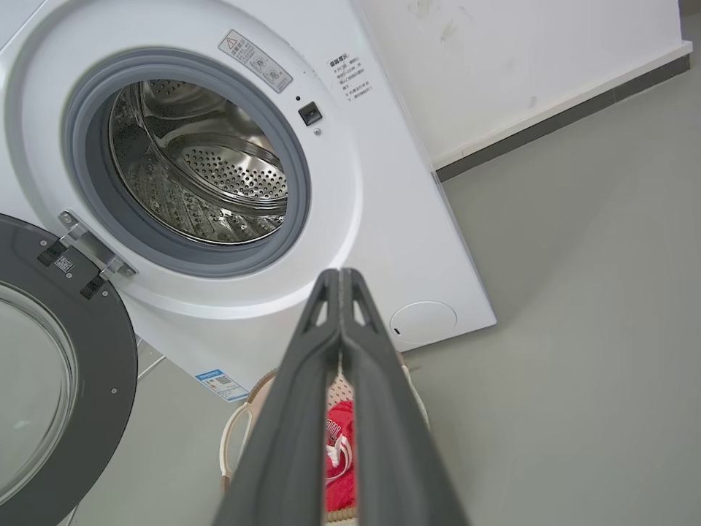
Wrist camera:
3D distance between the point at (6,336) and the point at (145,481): 23 in
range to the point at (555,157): 36 in
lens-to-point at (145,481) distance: 33 in
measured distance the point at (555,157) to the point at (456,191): 10 in
